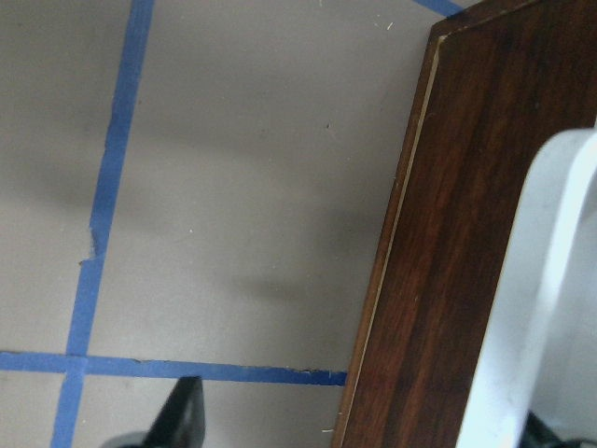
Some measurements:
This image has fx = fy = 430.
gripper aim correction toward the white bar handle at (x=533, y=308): Right by 5.7 centimeters / up by 3.7 centimeters.
